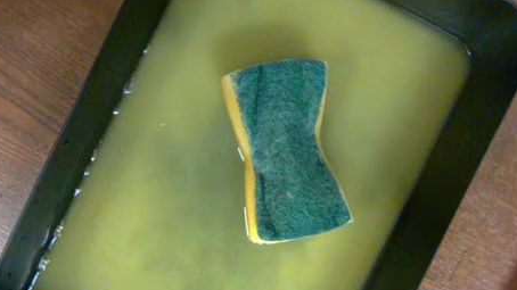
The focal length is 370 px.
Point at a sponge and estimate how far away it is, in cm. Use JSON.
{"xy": [287, 150], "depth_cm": 18.6}
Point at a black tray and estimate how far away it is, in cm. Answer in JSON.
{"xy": [491, 48], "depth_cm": 19.9}
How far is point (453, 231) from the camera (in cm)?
22.4
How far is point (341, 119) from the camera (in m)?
0.214
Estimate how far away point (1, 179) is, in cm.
20.9
